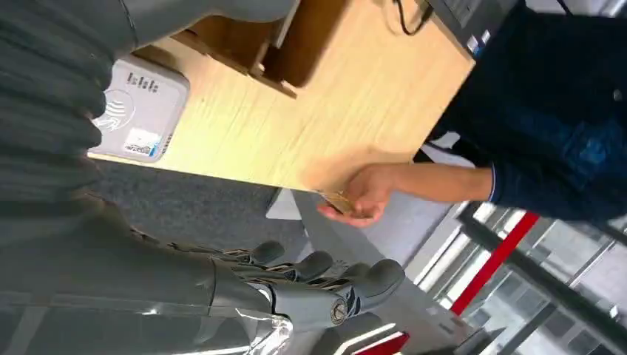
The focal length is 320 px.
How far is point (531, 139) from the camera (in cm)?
60.4
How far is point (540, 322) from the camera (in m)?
2.666
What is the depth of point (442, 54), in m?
0.489
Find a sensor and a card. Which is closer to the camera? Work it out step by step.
Sensor: at (141, 111), depth ≈ 25.9 cm
Card: at (339, 202), depth ≈ 54.1 cm
Comparison: 25.9 < 54.1
Answer: sensor
